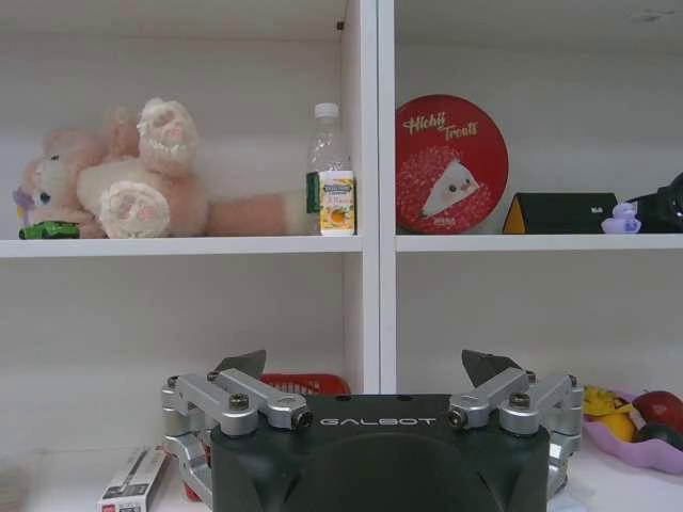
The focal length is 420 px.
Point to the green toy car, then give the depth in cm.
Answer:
(48,228), 49.7 cm

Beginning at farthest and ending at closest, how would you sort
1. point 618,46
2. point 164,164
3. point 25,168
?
1. point 618,46
2. point 25,168
3. point 164,164

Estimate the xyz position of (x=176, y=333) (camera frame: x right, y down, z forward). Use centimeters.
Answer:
(-27.5, 11.8, 69.0)

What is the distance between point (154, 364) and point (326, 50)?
0.589 m

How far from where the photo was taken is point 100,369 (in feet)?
2.234

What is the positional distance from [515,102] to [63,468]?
3.079ft

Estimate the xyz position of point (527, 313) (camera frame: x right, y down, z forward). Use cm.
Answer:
(33.1, 9.2, 75.2)

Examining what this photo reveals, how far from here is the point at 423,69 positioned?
707mm

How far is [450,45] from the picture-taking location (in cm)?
70.1

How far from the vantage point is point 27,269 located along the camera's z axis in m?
0.662

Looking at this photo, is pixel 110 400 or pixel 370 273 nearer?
pixel 370 273

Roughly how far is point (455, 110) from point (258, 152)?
12.49 inches

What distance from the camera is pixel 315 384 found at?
27.68 inches

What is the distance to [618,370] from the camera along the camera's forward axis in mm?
776

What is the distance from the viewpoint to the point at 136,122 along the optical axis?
0.589m

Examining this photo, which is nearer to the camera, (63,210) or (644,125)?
(63,210)

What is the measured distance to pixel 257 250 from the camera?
460 millimetres

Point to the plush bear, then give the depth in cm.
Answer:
(117, 188), 46.0 cm

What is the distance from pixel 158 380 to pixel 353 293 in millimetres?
375
